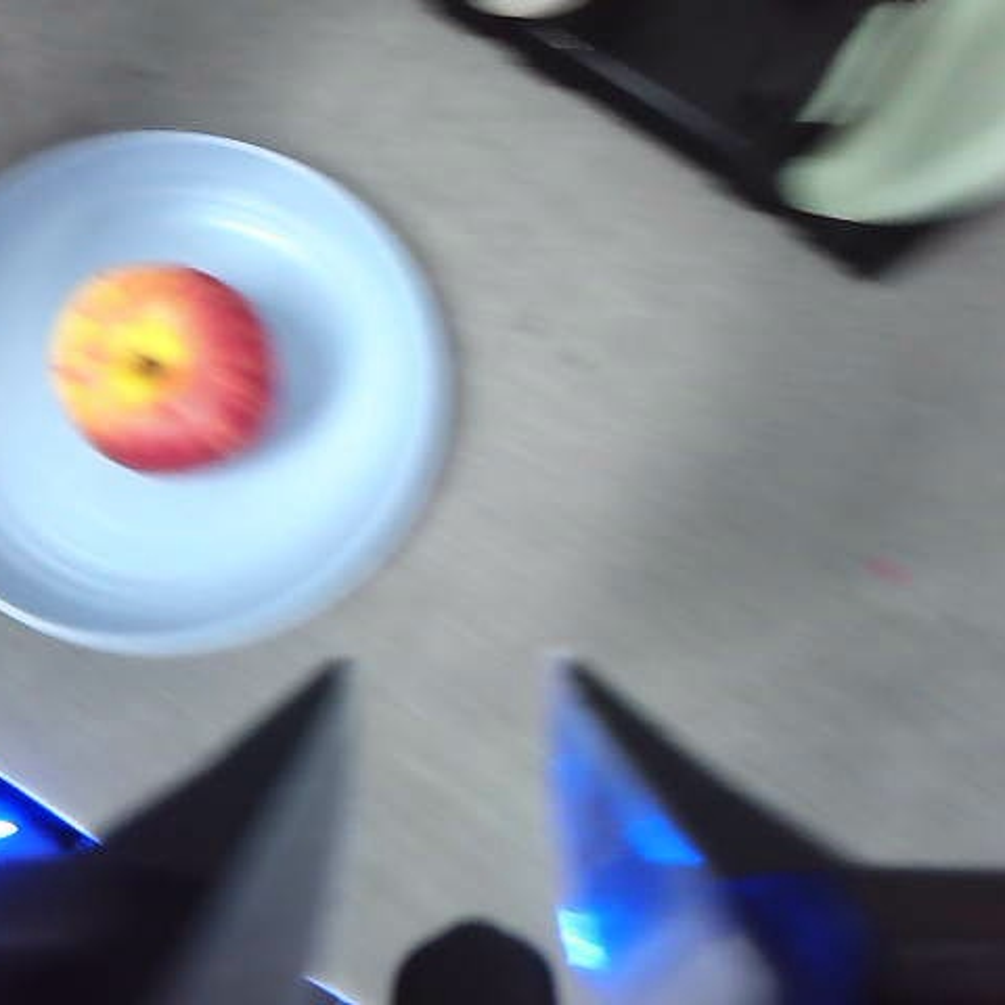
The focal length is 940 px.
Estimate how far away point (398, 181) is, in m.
0.403
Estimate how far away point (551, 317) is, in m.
0.400
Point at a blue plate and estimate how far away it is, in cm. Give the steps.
Pixel: (321, 482)
Edge pixels: (160, 132), (160, 652)
Size in pixels = 652 − 132 = 520 px
Real size ≈ 20.7 cm
Distance from the camera = focal length × real size ÷ size in pixels = 940 × 20.7 ÷ 520 = 37.4 cm
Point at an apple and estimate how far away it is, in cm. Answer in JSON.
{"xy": [162, 367], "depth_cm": 31.2}
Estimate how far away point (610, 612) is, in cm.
38.1
